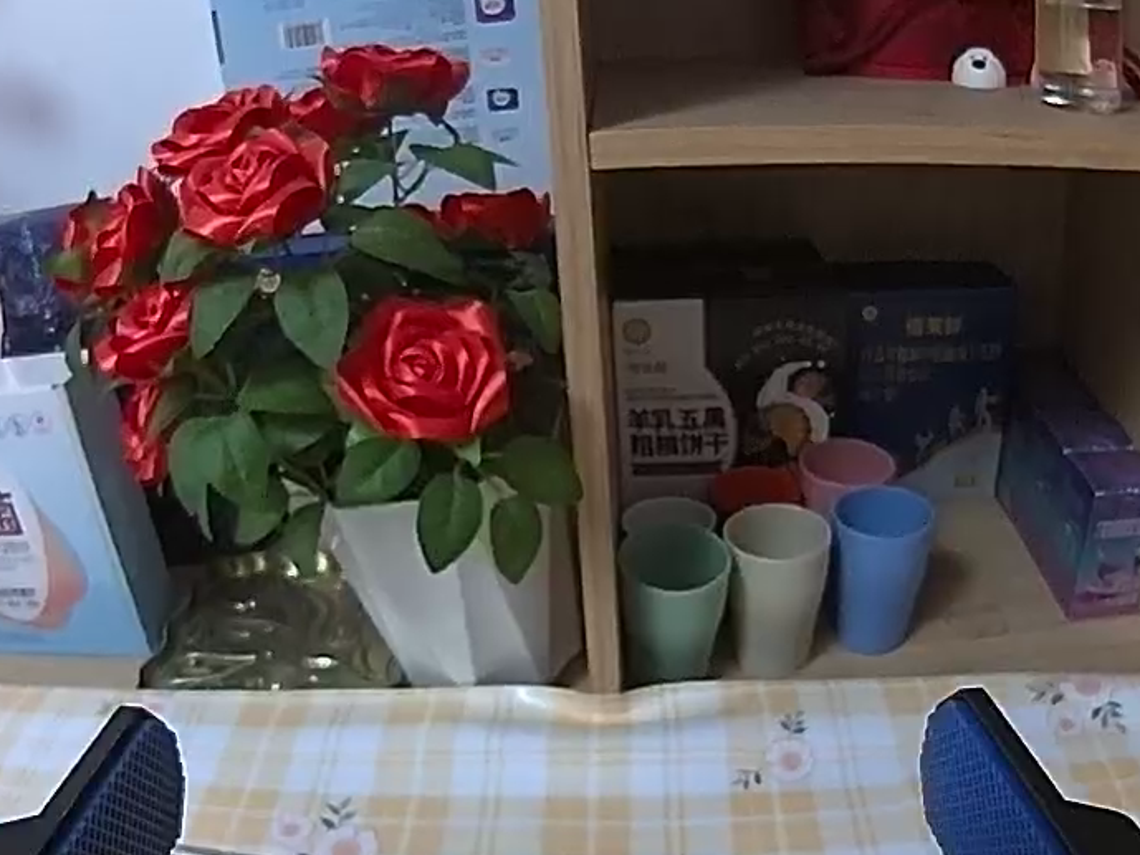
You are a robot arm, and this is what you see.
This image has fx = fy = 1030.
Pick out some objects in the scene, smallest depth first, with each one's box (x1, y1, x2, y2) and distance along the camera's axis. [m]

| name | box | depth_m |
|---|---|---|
| red rose plant | [55, 46, 579, 582] | 0.454 |
| plastic cup | [619, 524, 733, 683] | 0.658 |
| plastic cup | [723, 504, 834, 680] | 0.681 |
| plastic cup | [832, 485, 936, 655] | 0.692 |
| plastic cup | [798, 438, 898, 514] | 0.724 |
| plastic cup | [707, 465, 802, 518] | 0.747 |
| dark blue box | [837, 261, 1016, 499] | 0.794 |

